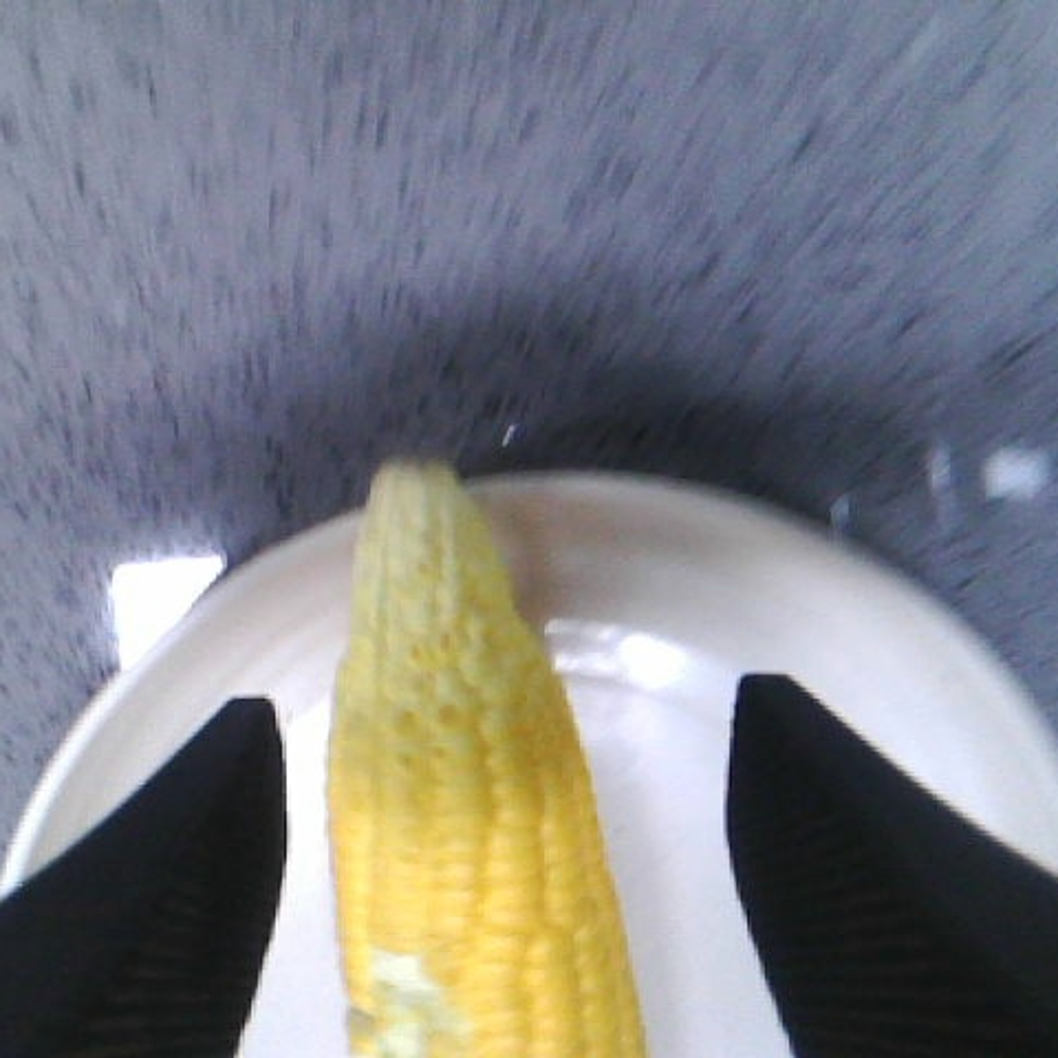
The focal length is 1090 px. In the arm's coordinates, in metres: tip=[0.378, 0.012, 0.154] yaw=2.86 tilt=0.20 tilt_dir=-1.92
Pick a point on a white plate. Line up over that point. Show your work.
White plate: at (666, 589)
Going straight down, the gripper lands at: (491, 642)
Offset right in the picture ≈ 0.033 m
Offset up in the picture ≈ -0.001 m
Picture right, in the arm's axes = (cos(yaw), sin(yaw)) = (cos(2.86), sin(2.86)) = (-0.961, 0.278)
Picture up, in the arm's axes = (-sin(yaw), cos(yaw)) = (-0.278, -0.961)
Move = offset right × picture right + offset up × picture up = 0.033 × (-0.961, 0.278) + (-0.001) × (-0.278, -0.961) = (-0.031, 0.010) m
Goal = tip + move = (0.378, 0.012) + (-0.031, 0.010) = (0.347, 0.022) m
Length of the move = √((-0.031)² + 0.010²) = 0.033 m
Lined up already (within 0.02 m)? 0.033 ≥ 0.02, so no
